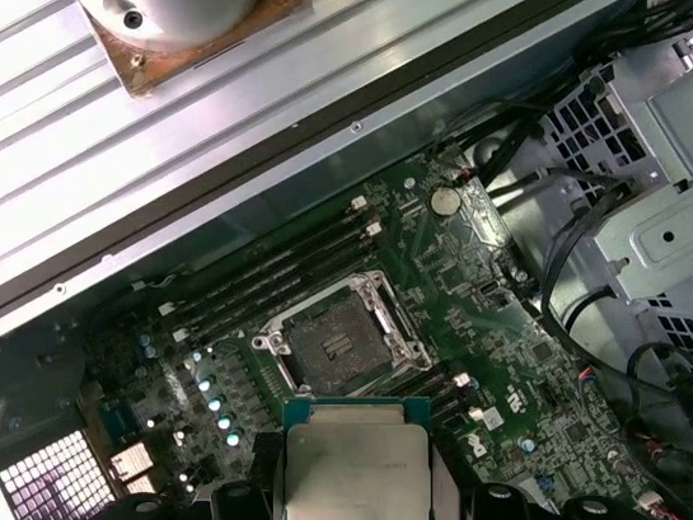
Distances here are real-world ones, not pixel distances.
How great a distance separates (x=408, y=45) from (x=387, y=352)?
0.743ft

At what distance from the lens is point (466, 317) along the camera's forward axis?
351 millimetres

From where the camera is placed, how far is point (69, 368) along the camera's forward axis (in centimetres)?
28.1

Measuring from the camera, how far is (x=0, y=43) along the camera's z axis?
37.6 cm

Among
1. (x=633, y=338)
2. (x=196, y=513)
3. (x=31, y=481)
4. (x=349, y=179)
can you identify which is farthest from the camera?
(x=633, y=338)

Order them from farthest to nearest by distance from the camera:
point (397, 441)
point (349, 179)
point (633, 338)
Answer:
point (633, 338)
point (349, 179)
point (397, 441)

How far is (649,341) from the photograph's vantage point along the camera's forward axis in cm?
36.6

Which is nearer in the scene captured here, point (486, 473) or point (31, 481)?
point (31, 481)

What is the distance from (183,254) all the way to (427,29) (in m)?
0.245

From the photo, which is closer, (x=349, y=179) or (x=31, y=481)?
(x=31, y=481)

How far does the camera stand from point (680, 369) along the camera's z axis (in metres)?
0.356

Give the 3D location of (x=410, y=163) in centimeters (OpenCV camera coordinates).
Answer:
(4.5, -6.8, 35.7)

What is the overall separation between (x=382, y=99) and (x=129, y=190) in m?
0.238

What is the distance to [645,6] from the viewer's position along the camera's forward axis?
0.275 m

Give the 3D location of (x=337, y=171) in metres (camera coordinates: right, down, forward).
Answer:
(-0.005, -0.051, 0.288)

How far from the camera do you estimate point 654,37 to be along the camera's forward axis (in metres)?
0.271

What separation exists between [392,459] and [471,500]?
0.136 ft

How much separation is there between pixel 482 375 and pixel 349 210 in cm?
14.6

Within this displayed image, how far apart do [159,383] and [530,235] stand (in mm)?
283

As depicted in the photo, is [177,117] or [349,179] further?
[177,117]

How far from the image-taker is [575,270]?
36.8cm

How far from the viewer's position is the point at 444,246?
1.162 feet

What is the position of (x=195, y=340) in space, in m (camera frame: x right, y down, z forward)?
(-0.103, 0.054, 0.340)
